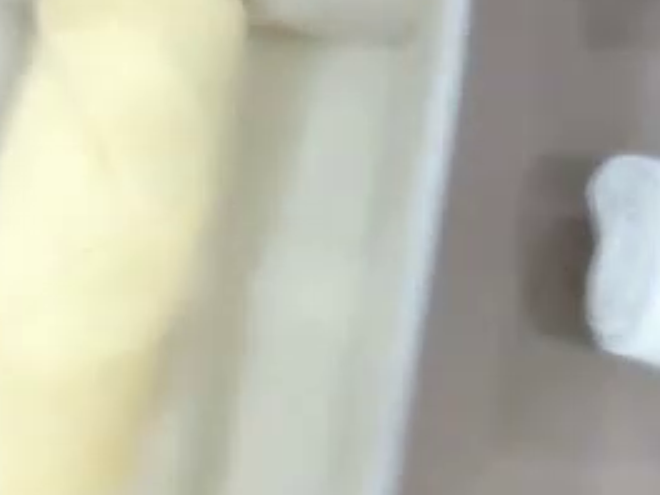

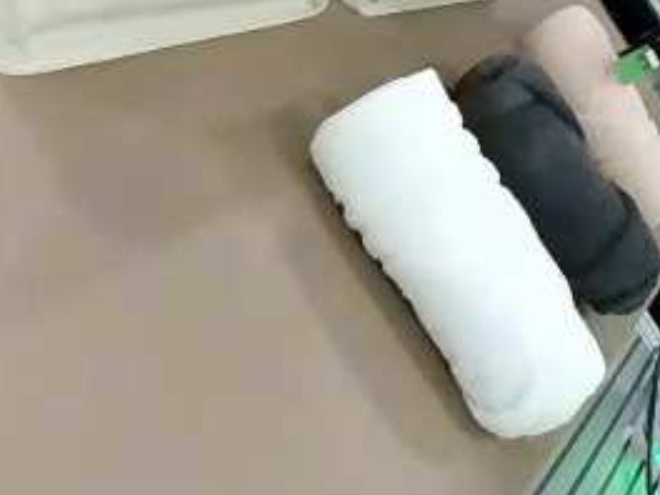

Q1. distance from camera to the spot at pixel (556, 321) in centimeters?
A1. 48.0cm

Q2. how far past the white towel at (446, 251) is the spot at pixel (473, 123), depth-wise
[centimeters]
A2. 15.5cm

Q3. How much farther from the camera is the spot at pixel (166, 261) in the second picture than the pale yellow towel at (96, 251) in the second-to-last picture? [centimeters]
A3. 10.8cm

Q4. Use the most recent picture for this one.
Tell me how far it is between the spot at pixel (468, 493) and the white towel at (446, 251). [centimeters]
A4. 13.3cm

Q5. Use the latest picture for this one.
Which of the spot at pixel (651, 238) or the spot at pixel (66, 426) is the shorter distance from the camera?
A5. the spot at pixel (66, 426)

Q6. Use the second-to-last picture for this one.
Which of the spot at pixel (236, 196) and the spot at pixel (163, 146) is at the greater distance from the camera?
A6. the spot at pixel (236, 196)

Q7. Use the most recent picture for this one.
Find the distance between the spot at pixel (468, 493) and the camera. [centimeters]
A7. 47.7cm

